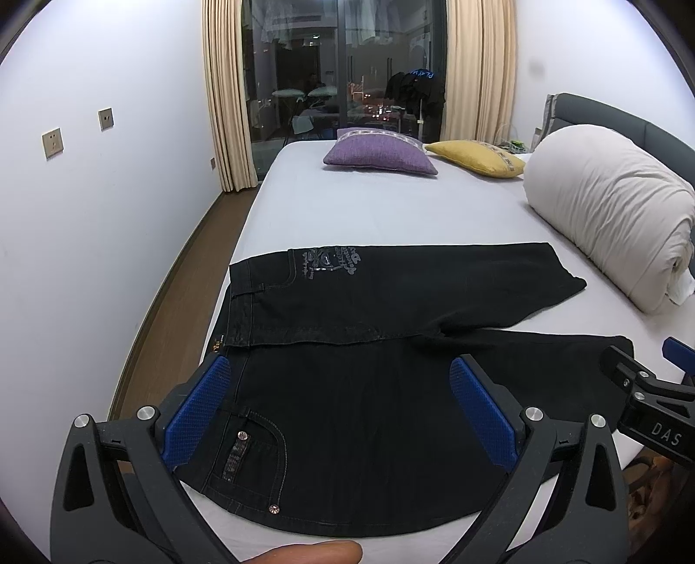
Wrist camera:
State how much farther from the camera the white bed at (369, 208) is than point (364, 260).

Around 9.1 inches.

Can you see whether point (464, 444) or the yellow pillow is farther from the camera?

The yellow pillow.

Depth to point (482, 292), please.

Around 19.0 inches.

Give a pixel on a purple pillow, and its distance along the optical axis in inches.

(380, 152), 42.8 inches

